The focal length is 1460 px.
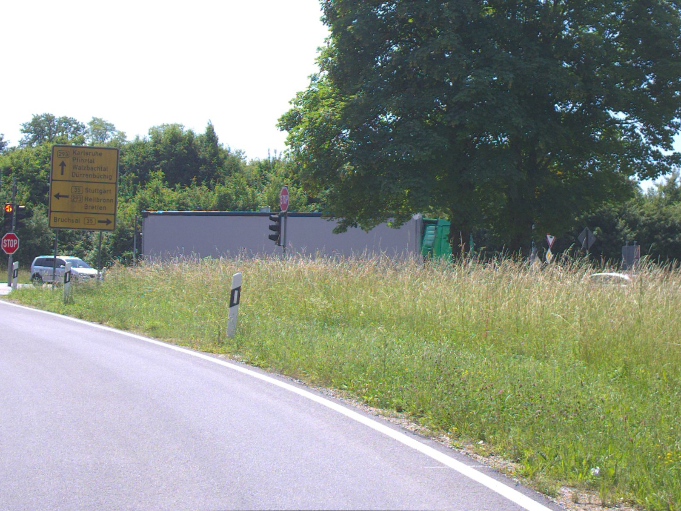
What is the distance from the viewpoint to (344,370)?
50.9 feet

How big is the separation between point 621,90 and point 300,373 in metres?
25.6

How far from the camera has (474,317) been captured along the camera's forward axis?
20.0 meters

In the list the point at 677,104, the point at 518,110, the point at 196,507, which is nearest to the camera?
the point at 196,507

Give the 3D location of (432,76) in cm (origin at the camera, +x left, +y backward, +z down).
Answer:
(-241, -3836, -466)

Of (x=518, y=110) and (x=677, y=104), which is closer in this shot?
(x=518, y=110)

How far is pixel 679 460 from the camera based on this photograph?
9.85 meters

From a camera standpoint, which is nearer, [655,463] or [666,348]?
[655,463]

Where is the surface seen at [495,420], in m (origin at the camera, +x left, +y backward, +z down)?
(-1.21, -11.41, 1.28)

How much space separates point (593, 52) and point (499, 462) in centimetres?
2976

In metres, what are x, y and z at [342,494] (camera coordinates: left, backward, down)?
(-0.01, -8.58, 1.39)

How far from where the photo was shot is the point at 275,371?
16445mm

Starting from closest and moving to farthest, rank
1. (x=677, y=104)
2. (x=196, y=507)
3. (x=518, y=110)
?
(x=196, y=507) < (x=518, y=110) < (x=677, y=104)

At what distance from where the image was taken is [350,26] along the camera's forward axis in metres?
39.5

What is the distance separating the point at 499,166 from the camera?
37538 millimetres

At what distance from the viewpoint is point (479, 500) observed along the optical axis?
8.36 metres

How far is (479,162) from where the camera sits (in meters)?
38.5

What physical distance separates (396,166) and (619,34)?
10942 mm

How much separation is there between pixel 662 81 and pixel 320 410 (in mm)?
34285

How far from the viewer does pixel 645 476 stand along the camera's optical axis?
892 centimetres

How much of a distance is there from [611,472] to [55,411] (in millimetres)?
5112

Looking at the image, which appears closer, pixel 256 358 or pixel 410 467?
pixel 410 467

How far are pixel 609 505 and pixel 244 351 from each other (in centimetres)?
1087
